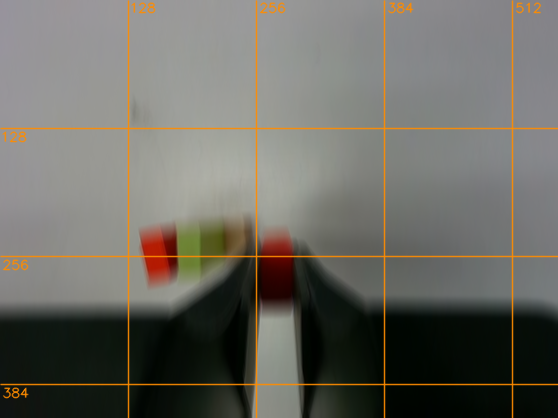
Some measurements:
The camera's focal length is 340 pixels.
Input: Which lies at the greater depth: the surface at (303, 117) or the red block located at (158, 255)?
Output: the surface at (303, 117)
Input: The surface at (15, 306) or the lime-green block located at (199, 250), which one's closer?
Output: the lime-green block located at (199, 250)
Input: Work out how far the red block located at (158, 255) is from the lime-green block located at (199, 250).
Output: approximately 2.3 centimetres
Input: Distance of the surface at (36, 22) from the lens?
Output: approximately 27.0 centimetres
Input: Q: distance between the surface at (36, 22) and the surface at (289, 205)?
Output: approximately 24.9 centimetres
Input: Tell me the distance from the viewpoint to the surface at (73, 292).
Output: approximately 26.7 centimetres
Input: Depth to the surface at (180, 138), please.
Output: approximately 25.6 centimetres
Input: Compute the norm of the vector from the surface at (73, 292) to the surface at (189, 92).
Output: approximately 17.9 centimetres
